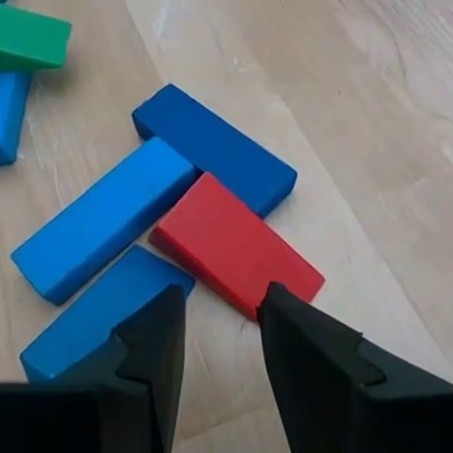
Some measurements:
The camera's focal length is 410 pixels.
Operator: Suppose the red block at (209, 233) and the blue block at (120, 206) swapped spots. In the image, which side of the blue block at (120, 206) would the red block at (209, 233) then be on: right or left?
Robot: left
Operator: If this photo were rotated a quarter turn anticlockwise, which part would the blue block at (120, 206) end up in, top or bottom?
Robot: bottom
